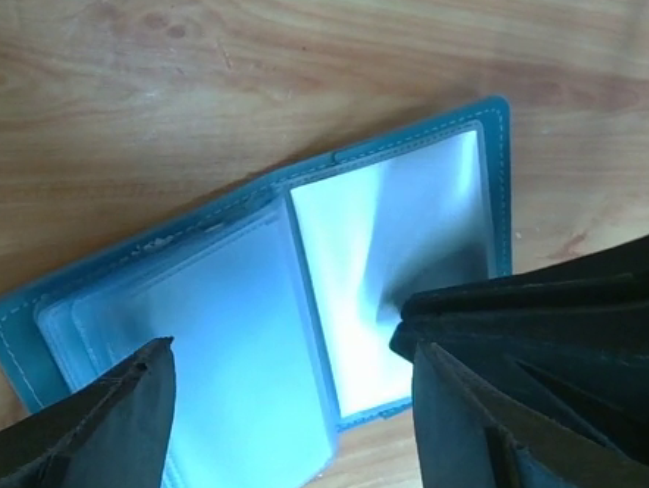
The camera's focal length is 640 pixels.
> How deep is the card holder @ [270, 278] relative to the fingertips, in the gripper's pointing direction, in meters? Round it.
0.03
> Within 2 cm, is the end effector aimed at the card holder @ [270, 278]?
Yes.
